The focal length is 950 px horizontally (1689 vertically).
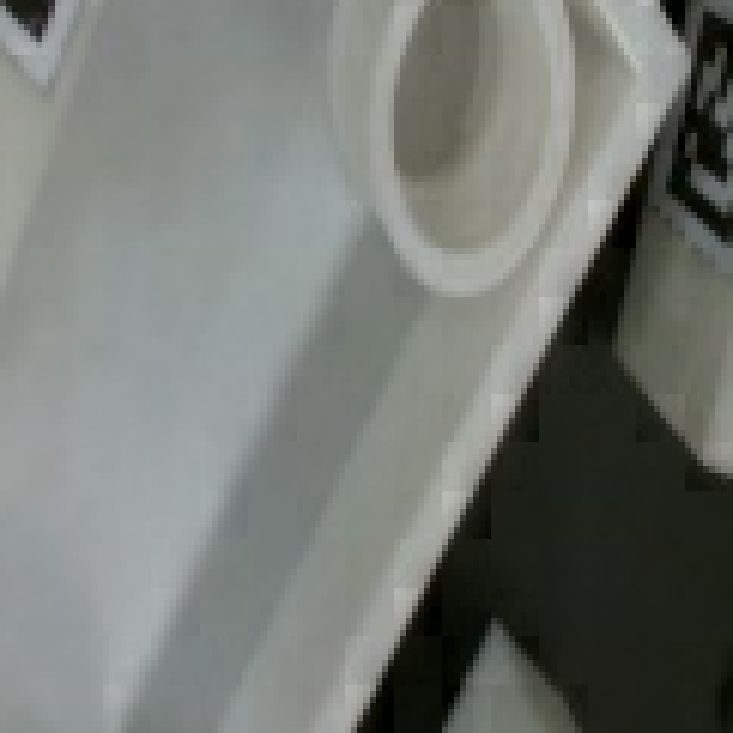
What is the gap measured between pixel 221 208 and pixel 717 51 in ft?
0.298

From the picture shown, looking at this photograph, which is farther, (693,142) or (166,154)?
(693,142)

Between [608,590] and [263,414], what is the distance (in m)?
0.081

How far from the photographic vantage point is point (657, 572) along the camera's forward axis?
0.708ft

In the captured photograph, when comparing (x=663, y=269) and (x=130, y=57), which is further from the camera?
(x=663, y=269)

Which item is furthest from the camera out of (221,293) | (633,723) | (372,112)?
(633,723)

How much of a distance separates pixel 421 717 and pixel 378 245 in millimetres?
61

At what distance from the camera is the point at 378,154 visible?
5.67 inches

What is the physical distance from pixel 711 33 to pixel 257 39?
0.084 meters

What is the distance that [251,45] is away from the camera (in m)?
0.162

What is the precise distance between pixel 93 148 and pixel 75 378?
24 mm

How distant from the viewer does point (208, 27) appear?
6.28 inches

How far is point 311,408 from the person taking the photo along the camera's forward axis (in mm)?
180

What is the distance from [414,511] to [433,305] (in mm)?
29

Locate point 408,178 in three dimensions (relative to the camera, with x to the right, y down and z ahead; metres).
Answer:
(0.007, -0.018, 0.165)

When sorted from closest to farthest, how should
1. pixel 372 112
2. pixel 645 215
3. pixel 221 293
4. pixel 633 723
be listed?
pixel 372 112 < pixel 221 293 < pixel 645 215 < pixel 633 723

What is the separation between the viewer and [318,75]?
0.548ft

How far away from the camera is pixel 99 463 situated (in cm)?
17.0

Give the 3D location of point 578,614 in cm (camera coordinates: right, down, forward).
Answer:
(4.4, 2.9, 21.2)

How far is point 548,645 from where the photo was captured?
212 millimetres

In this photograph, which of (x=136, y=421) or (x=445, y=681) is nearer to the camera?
(x=136, y=421)

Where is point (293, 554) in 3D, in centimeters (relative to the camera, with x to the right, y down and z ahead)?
(-1.4, 2.0, 18.5)

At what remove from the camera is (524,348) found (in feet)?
0.517
